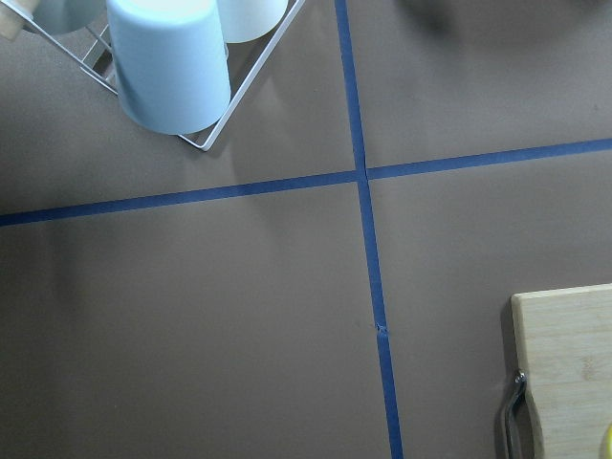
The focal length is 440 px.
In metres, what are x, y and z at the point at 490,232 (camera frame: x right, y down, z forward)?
(0.157, 0.001, 0.381)

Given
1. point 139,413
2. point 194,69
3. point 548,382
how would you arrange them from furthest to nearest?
1. point 139,413
2. point 548,382
3. point 194,69

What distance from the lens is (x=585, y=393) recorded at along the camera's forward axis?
360 millimetres

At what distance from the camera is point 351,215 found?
0.39 meters

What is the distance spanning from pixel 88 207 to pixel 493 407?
39.2cm

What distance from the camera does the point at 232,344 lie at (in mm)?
387

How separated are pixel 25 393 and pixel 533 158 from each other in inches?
19.30

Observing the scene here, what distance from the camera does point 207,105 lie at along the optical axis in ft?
0.95

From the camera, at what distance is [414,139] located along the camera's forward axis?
386 mm

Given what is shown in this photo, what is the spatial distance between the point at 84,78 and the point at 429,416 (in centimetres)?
42.5

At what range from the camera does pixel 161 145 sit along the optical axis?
0.40m

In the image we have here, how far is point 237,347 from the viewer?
38.7 centimetres

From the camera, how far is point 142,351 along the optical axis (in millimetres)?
390

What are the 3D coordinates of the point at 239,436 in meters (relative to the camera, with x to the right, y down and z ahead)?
(-0.058, 0.177, 0.385)

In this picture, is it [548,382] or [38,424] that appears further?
[38,424]

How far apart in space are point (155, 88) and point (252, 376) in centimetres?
24.7

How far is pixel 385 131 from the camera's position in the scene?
0.39 metres

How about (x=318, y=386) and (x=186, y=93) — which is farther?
(x=318, y=386)

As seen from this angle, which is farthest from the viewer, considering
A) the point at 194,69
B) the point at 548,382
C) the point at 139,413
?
the point at 139,413

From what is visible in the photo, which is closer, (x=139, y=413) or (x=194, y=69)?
(x=194, y=69)

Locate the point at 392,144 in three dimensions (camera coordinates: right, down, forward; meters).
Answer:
(0.075, -0.076, 0.387)

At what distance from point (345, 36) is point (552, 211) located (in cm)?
23.4

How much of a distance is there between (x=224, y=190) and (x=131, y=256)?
10.1cm
